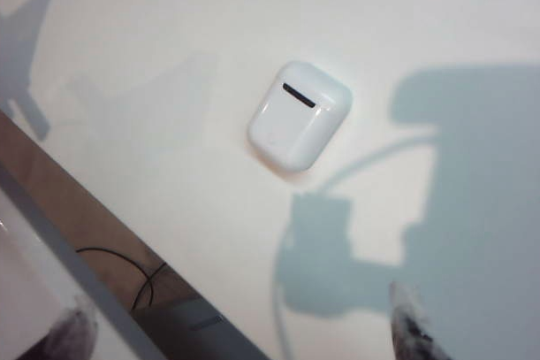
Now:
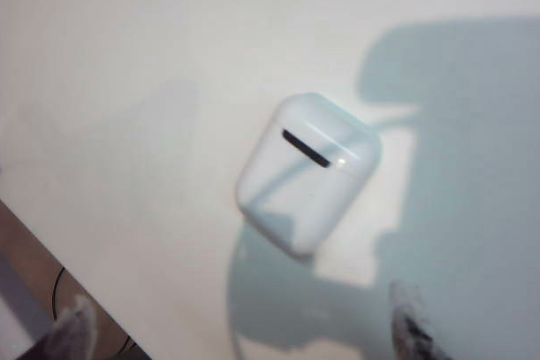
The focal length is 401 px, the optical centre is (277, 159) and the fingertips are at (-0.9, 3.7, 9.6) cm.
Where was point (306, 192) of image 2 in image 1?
[299, 125]
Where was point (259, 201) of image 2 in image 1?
[265, 134]
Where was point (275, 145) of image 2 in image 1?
[277, 95]
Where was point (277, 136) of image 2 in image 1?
[280, 88]
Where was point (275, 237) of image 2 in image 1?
[275, 159]
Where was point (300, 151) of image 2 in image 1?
[295, 98]
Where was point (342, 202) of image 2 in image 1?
[323, 133]
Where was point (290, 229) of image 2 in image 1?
[287, 151]
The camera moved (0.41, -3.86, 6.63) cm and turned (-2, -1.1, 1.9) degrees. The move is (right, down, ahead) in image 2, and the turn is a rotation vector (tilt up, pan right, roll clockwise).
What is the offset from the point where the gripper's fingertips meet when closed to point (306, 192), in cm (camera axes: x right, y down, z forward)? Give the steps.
In image 1: (299, 125)
Lens distortion: small
Without the rotation = (299, 125) rotated by (2, 1.1, -1.9) degrees = (305, 110)
Disparity in y = 110 - 192 = -82 px
Pixels from centre = 110 - 159 = -49 px
Depth = (focal length * move down - pixels from centre * move ahead) / disparity = (401 * (-3.86) - (-49) * 6.63) / (-82) = (-1547.86 - (-324.87)) / (-82) = -1222.99 / (-82) = 14.9 cm
Right of the camera = (x - centre x) * depth / focal length = (306 - 277) * 14.9 / 401 = 1.1 cm
Down from the camera = (y - centre y) * depth / focal length = (192 - 159) * 14.9 / 401 = 1.2 cm
Offset = (right, down, depth) - fingertips = (1.1, 1.2, 14.9) - (-0.9, 3.7, 9.6) = (2.0, -2.5, 5.3) cm
Between the fingers? no
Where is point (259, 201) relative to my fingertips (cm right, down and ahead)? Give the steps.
In image 1: (265, 134)
Lens distortion: small
Without the rotation = (265, 134) rotated by (2, 1.1, -1.9) degrees = (272, 120)
Disparity in y = 120 - 201 = -81 px
Pixels from centre = 120 - 159 = -39 px
Depth = (focal length * move down - pixels from centre * move ahead) / disparity = (401 * (-3.86) - (-39) * 6.63) / (-81) = (-1547.86 - (-258.57)) / (-81) = -1289.29 / (-81) = 15.9 cm
Right of the camera = (x - centre x) * depth / focal length = (259 - 277) * 15.9 / 401 = -0.7 cm
Down from the camera = (y - centre y) * depth / focal length = (201 - 159) * 15.9 / 401 = 1.7 cm
Offset = (right, down, depth) - fingertips = (-0.7, 1.7, 15.9) - (-0.9, 3.7, 9.6) = (0.2, -2.0, 6.3) cm
Between the fingers? no
